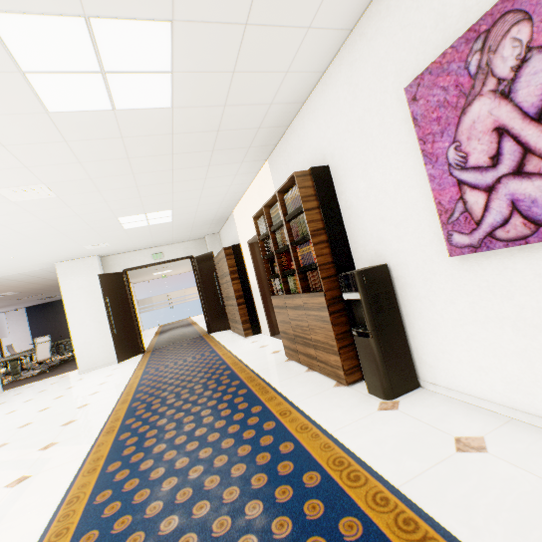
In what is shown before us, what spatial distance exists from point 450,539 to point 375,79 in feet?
9.21

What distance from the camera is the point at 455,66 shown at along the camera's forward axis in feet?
5.59

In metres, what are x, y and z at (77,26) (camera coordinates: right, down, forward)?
(-1.18, -1.50, 1.98)

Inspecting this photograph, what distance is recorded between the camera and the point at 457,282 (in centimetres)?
211

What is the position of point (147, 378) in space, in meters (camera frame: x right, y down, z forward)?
(-2.21, 1.92, 5.98)

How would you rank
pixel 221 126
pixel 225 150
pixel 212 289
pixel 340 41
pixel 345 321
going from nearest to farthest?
1. pixel 340 41
2. pixel 345 321
3. pixel 221 126
4. pixel 225 150
5. pixel 212 289

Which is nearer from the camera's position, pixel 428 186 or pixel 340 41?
pixel 428 186

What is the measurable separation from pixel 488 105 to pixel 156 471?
3.26m

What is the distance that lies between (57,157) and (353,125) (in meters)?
3.07

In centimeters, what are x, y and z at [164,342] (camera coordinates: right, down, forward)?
(-351, 236, 1097)

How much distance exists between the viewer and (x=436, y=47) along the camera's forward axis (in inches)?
72.7

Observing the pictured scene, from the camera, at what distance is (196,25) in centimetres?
214

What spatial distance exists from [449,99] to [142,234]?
24.3 ft

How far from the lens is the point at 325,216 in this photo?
126 inches

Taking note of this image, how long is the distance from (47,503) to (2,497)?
65 cm

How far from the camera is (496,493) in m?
1.45

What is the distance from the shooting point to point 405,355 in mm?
2688

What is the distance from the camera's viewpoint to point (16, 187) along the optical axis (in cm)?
395

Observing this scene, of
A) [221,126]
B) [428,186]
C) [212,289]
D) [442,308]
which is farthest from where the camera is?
[212,289]

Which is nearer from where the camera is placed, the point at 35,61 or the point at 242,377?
the point at 35,61

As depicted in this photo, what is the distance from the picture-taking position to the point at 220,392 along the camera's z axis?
4.03m

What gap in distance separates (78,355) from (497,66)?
10.1m
